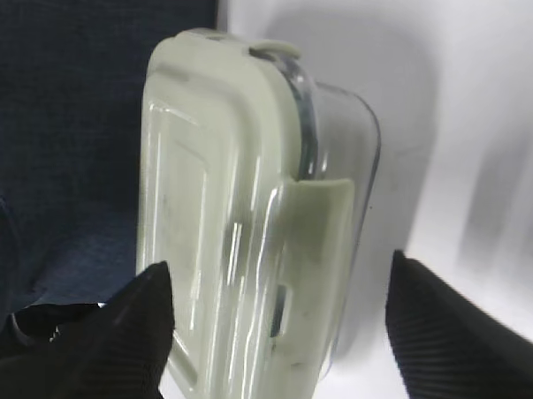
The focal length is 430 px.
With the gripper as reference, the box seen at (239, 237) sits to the left.
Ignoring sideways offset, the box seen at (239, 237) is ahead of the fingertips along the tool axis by 0.014m.
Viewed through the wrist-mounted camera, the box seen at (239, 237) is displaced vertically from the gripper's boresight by 0.007m up.
